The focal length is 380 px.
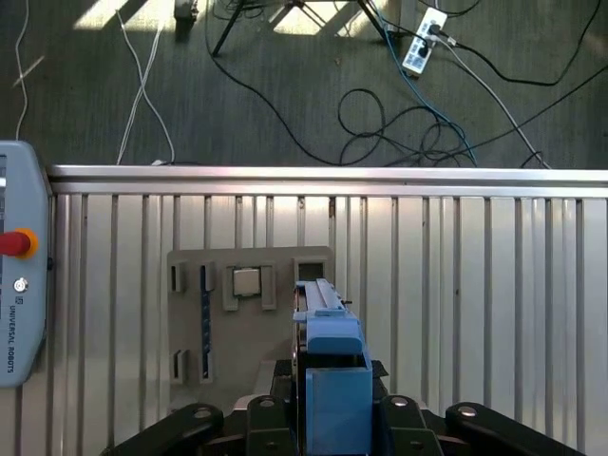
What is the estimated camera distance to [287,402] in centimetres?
11.5

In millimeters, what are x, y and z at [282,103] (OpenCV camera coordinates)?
(-68, -459, 1337)

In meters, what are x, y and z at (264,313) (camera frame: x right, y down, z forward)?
(-0.046, 0.101, 0.471)

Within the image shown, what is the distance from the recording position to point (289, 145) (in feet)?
4.377

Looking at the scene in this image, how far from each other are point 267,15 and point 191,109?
0.435m

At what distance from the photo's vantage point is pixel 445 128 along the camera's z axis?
1.338 metres

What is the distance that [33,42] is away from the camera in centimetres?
134.9

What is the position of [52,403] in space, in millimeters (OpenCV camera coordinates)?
(-322, 221, 482)

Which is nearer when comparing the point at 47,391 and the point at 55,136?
the point at 47,391

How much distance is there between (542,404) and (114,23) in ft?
5.377

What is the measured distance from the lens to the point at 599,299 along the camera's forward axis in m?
0.482

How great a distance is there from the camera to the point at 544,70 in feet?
4.421

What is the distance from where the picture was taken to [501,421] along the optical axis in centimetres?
10.3

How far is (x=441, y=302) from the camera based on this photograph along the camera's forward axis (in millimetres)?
483

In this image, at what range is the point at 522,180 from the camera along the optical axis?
48.3 cm

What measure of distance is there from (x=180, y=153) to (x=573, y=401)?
1.257 meters

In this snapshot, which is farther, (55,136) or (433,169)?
(55,136)

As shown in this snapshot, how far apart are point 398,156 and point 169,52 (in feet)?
2.953

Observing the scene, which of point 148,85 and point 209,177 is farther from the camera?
point 148,85

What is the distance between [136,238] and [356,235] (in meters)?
0.283

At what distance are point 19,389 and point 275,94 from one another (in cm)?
113.6
